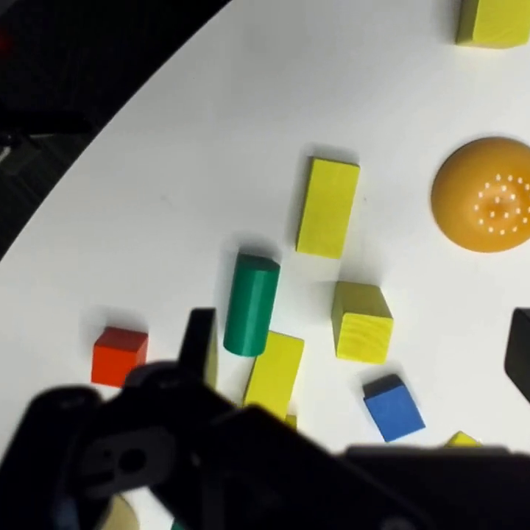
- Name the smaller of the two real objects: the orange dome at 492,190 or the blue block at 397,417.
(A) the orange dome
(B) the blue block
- B
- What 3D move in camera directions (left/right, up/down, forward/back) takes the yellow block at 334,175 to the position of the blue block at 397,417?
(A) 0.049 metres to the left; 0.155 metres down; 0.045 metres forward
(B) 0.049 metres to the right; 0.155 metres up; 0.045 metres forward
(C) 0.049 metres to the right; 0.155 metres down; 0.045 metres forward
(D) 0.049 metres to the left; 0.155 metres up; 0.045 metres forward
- C
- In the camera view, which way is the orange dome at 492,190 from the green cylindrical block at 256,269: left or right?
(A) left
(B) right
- B
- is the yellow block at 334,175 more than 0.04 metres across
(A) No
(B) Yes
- A
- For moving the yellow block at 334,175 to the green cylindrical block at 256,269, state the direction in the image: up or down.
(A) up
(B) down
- B
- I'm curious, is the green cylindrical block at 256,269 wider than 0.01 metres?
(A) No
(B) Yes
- B
